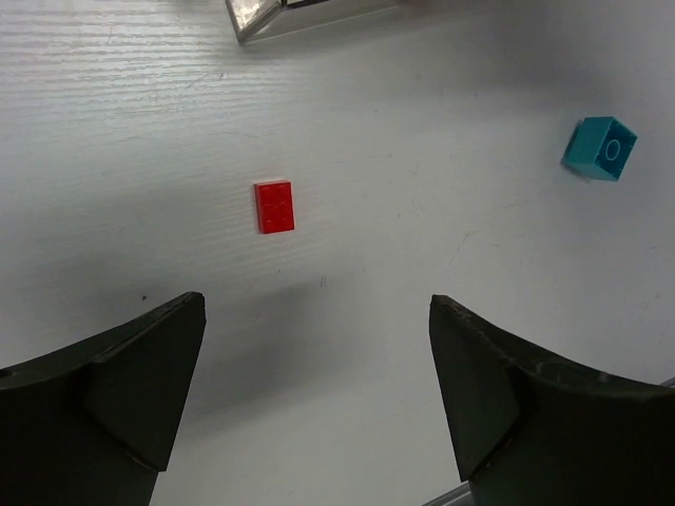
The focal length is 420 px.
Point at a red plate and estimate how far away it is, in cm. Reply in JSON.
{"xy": [274, 206], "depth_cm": 20.0}
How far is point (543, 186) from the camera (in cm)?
27.8
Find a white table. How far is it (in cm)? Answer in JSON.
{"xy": [422, 264], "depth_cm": 25.4}
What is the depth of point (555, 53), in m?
0.25
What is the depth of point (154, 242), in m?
0.19
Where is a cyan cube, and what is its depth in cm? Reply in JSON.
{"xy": [599, 148], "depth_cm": 25.8}
